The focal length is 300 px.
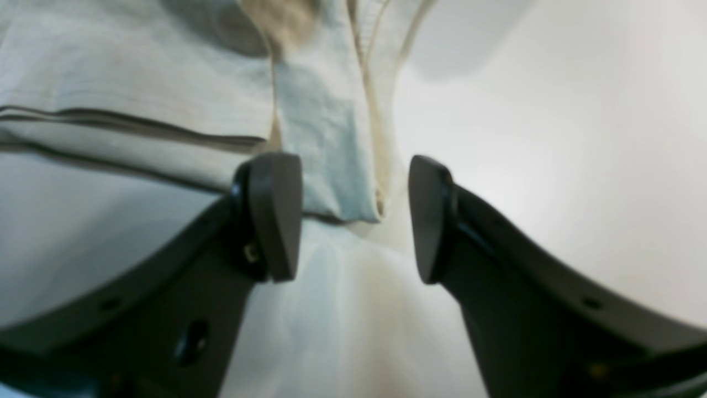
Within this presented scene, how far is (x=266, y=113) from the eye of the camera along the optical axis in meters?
0.16

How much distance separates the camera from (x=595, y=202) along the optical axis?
7.77 inches

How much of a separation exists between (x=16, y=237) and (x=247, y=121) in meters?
0.12

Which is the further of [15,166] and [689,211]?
[689,211]

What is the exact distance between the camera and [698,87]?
9.04 inches

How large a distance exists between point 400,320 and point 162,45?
19.2 cm

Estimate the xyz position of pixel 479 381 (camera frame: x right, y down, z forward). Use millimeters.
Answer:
(70, 101, 168)

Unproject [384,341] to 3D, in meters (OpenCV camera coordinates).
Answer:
(0.016, 0.076, 0.161)

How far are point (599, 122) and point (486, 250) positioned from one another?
0.20 metres

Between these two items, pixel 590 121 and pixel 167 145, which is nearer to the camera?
pixel 167 145

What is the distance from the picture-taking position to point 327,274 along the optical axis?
0.16 metres

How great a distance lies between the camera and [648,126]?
0.21 m

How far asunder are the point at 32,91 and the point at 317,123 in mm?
137

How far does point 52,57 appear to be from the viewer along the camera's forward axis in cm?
14.5

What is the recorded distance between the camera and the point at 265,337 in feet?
0.49

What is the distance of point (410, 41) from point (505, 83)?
67 mm

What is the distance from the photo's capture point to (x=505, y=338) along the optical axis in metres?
0.07

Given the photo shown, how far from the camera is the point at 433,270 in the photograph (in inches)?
3.57

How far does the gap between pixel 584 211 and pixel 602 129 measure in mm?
60

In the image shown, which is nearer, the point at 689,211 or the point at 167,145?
the point at 167,145

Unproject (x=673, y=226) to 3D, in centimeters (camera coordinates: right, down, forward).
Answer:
(22.3, 1.9, 20.8)
